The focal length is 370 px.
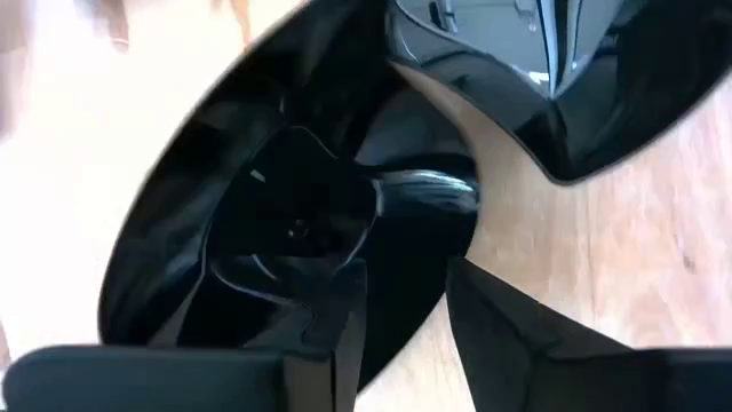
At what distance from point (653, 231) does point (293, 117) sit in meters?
0.108

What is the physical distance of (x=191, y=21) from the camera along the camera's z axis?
124mm

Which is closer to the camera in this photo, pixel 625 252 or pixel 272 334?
pixel 272 334

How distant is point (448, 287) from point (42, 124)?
16.7 centimetres

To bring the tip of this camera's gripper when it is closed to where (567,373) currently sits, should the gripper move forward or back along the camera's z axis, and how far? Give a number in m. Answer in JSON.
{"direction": "back", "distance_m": 0.059}

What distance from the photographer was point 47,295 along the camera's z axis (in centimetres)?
15.8

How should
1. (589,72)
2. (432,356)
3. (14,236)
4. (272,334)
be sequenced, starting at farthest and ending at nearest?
(14,236)
(432,356)
(589,72)
(272,334)

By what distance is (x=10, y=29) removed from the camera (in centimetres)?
14.2

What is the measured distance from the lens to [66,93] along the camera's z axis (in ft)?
0.462

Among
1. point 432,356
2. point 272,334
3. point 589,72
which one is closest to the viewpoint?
point 272,334

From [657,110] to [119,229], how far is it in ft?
0.564

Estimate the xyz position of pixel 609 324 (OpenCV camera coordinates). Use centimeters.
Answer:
(6.9, 3.3, 10.5)

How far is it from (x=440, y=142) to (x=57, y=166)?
15.1 centimetres

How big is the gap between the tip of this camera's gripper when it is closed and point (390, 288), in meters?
0.012

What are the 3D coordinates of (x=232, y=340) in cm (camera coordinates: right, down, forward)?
(-4.8, 4.6, 13.0)

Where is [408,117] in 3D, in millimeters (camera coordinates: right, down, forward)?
(12, -28, 111)

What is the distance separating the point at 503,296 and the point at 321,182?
0.066m

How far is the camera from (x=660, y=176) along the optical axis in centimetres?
9.7

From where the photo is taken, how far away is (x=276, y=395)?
36 millimetres

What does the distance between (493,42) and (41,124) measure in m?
0.171

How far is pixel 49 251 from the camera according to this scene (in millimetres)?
155

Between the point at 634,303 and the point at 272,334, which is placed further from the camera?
the point at 634,303

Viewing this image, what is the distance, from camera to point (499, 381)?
7.1cm

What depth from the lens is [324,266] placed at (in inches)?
4.82

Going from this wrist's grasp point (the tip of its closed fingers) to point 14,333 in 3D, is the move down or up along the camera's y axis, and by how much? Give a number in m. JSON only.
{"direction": "down", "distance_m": 0.038}

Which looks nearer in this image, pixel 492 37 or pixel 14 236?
pixel 492 37

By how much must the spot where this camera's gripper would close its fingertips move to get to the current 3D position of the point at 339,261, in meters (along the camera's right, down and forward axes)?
(-0.020, -0.001, 0.012)
